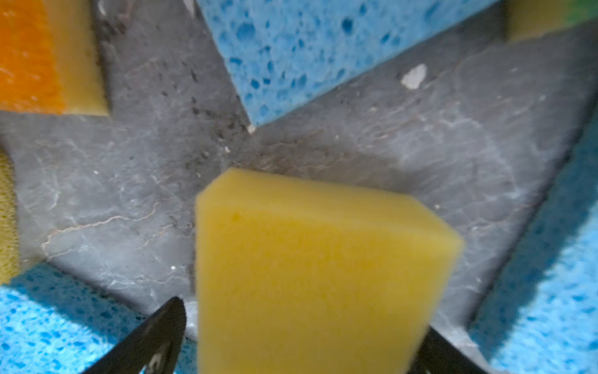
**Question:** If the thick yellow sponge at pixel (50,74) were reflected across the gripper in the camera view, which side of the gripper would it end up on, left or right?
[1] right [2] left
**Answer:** 1

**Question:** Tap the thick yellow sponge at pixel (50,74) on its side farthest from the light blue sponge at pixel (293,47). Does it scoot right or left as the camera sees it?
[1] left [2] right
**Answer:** 2

